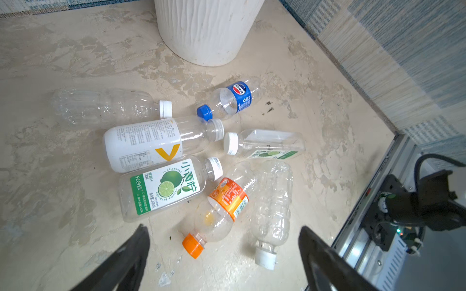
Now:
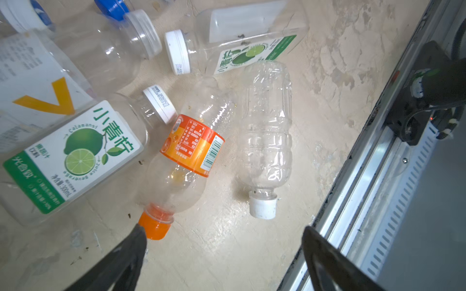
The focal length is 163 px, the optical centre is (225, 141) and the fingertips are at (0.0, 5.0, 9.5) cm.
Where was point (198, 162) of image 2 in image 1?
[232, 209]
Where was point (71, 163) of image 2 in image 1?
[161, 188]
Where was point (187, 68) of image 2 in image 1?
[235, 152]
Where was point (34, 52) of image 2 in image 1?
[174, 130]
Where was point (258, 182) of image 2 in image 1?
[264, 237]
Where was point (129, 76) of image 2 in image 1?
[201, 148]
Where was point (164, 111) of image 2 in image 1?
[217, 173]
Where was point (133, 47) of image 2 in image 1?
[210, 135]
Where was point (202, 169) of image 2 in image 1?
[233, 215]
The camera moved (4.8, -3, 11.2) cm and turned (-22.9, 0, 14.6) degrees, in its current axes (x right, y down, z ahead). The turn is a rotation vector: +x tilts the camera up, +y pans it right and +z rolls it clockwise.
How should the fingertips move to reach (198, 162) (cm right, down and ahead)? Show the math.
Match in image 1: (232, 209)
Lens distortion: small
With the camera's turn undone = (232, 209) rotated by (22.9, 0, -14.6) degrees = (239, 137)
Shift in x = 239 - 198 = 41 px
Pixels from centre = 239 - 225 = 14 px
Depth = (focal length · move right - pixels from centre · move ahead) / shift = (163 · 4.8 - 14 · 11.2) / 41 = (782.4 - 156.8) / 41 = 625.6 / 41 = 15.3 cm
Right of the camera ≈ -2.6 cm
Down from the camera ≈ 1.8 cm
Offset = (right, down, depth) - fingertips = (-2.6, 1.8, 15.3) - (0.0, 5.0, 9.5) = (-2.6, -3.2, 5.8) cm
Between the fingers? no
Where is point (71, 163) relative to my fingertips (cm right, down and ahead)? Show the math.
Match in image 1: (161, 188)
Lens distortion: small
With the camera's turn undone = (161, 188) rotated by (22.9, 0, -14.6) degrees = (169, 136)
Shift in x = 169 - 71 = 98 px
Pixels from centre = 169 - 225 = -56 px
Depth = (focal length · move right - pixels from centre · move ahead) / shift = (163 · 4.8 - (-56) · 11.2) / 98 = (782.4 - (-627.2)) / 98 = 1409.6 / 98 = 14.4 cm
Right of the camera = (x - centre x) · depth / focal length = (71 - 225) · 14.4 / 163 = -13.6 cm
Down from the camera = (y - centre y) · depth / focal length = (163 - 141) · 14.4 / 163 = 1.9 cm
Offset = (right, down, depth) - fingertips = (-13.6, 1.9, 14.4) - (0.0, 5.0, 9.5) = (-13.6, -3.1, 4.9) cm
Between the fingers? no
